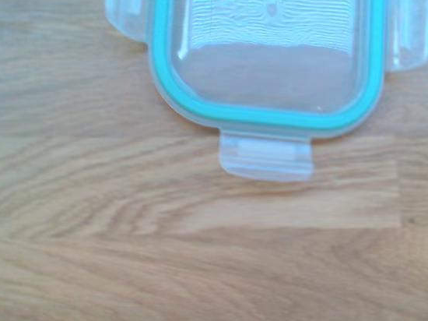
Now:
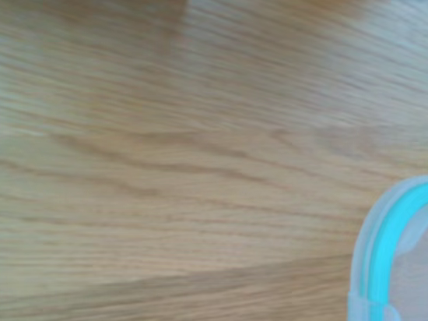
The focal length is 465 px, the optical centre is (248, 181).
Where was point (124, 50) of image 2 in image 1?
out of view
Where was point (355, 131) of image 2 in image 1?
out of view
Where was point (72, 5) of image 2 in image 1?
out of view
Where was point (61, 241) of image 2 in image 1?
out of view
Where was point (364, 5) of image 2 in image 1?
out of view
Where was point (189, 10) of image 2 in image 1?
out of view
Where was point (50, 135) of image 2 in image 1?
out of view
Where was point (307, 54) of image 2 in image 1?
out of view
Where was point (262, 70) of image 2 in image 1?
out of view
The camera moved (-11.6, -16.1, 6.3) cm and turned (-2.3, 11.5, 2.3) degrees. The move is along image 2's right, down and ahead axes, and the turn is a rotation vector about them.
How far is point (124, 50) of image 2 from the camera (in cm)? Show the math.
In image 1: out of view, so can't triangulate
Estimated depth ≈ 15.9 cm
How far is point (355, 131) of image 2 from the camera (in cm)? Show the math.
In image 1: out of view, so can't triangulate
Estimated depth ≈ 18.7 cm
